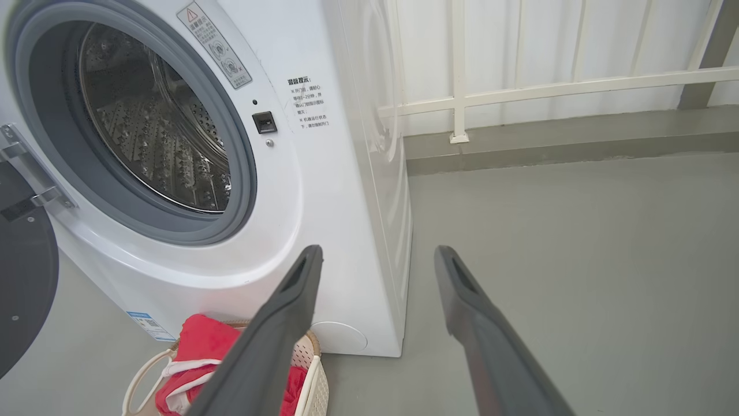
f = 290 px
A string stretched from the point at (591,338) to the point at (316,239) would measure 53.3 cm.
Of the point at (333,229) and the point at (591,338), nearest the camera position is the point at (333,229).
From the lens, the point at (424,319) is about 61.0 cm away.
distance from the point at (333,229) to the point at (424,319) is roughly 36.0 cm
